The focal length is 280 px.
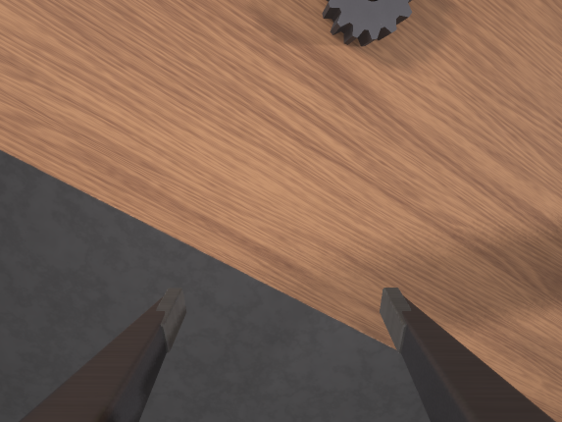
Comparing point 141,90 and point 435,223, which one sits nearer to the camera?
point 141,90

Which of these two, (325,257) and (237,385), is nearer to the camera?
(325,257)

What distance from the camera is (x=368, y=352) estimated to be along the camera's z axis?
1.184 metres

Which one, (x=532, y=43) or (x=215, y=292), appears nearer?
(x=532, y=43)

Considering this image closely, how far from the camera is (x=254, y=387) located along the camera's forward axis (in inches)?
48.80

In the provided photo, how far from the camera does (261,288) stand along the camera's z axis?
41.59 inches

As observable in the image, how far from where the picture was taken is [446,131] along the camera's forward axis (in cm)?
20.1

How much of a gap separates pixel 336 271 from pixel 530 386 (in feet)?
0.805

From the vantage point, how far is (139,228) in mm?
956

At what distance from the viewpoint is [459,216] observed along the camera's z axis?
8.83 inches

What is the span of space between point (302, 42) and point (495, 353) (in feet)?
1.063

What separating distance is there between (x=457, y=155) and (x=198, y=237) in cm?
20.4

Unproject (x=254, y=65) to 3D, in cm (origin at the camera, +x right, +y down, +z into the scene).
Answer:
(-1.7, -9.4, 18.2)

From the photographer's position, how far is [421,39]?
180mm

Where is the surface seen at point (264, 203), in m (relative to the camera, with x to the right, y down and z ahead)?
(-0.013, -0.005, 0.216)

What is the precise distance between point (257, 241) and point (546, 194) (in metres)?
0.224

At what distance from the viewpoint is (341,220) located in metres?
0.223

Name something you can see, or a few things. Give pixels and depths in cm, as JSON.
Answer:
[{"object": "gear", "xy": [365, 11], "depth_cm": 15.5}]
